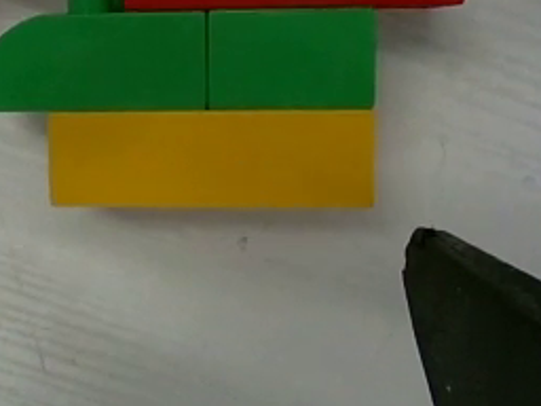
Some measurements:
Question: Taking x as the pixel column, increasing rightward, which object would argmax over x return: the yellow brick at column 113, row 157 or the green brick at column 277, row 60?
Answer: The green brick.

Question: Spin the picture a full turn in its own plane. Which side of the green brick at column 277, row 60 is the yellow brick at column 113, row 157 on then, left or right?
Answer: Left.

